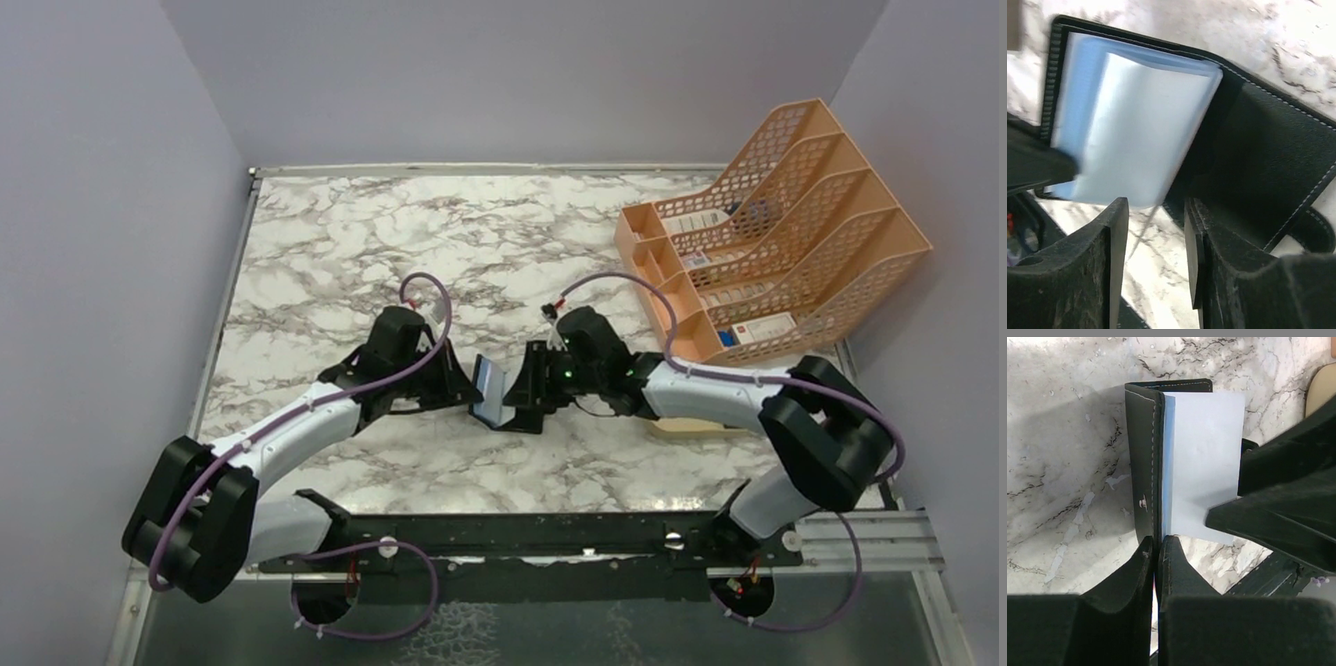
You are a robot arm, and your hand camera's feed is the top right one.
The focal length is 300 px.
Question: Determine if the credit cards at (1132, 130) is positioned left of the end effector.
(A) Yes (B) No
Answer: A

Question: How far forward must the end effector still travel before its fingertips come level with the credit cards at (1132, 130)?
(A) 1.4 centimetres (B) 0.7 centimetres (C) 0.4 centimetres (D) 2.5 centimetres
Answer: D

